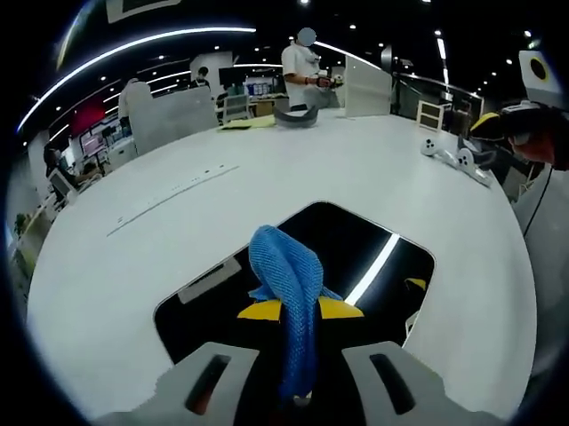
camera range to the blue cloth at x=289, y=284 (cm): 11.0
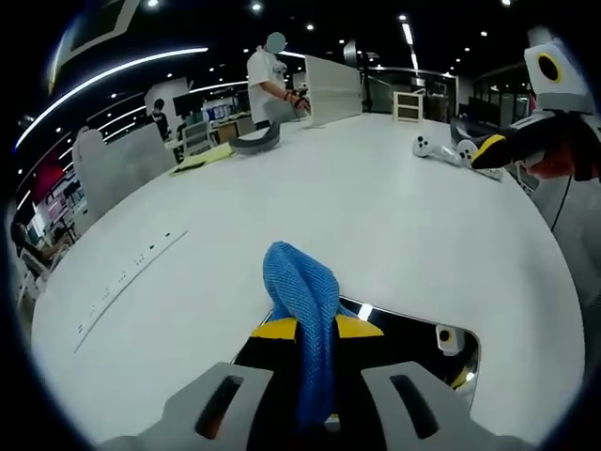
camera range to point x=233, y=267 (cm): 18.5
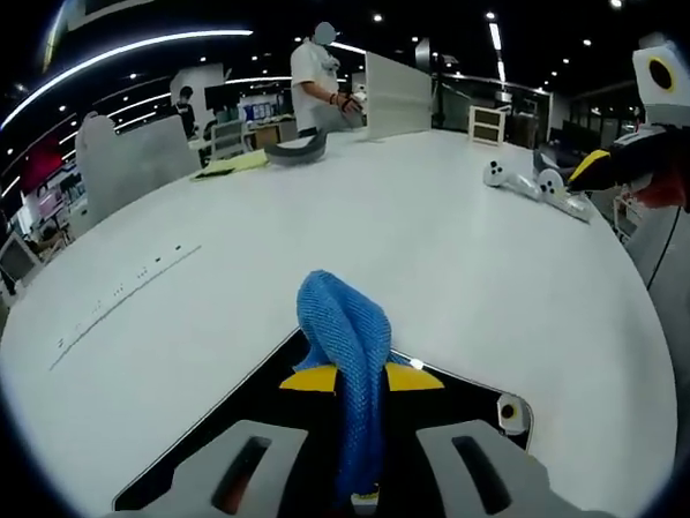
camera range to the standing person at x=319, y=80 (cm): 114.2
